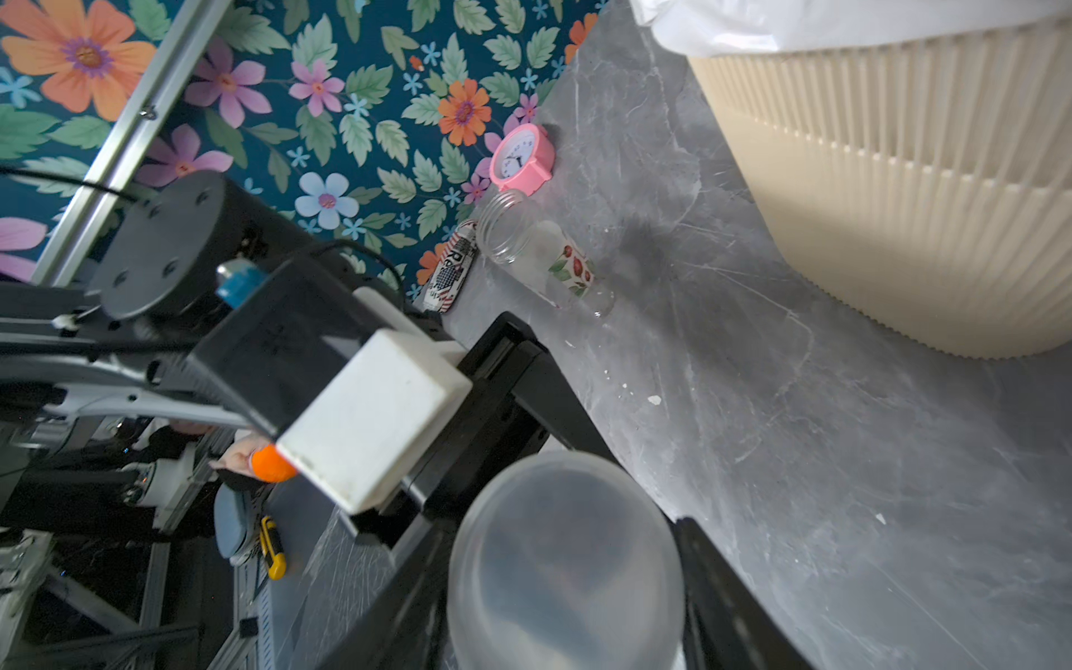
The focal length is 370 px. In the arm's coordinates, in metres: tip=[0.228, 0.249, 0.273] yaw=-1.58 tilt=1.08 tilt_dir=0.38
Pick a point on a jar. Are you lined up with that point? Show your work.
Jar: at (522, 240)
Spot straight below the gripper: (754, 543)
Gap right in the picture ≈ -0.112 m
Gap up in the picture ≈ 0.218 m
Picture right, in the arm's axes = (cos(yaw), sin(yaw)) = (cos(-1.58), sin(-1.58)) = (-0.009, -1.000)
Picture up, in the arm's axes = (-sin(yaw), cos(yaw)) = (1.000, -0.009)
Move = gap right × picture right + gap up × picture up = -0.112 × (-0.009, -1.000) + 0.218 × (1.000, -0.009) = (0.219, 0.110) m
Target = tip + move = (0.228, 0.249) + (0.219, 0.110) = (0.447, 0.359) m
Length of the move = √(0.219² + 0.110²) = 0.245 m
Lined up (within 0.02 m)? 0.245 ≥ 0.02, so no
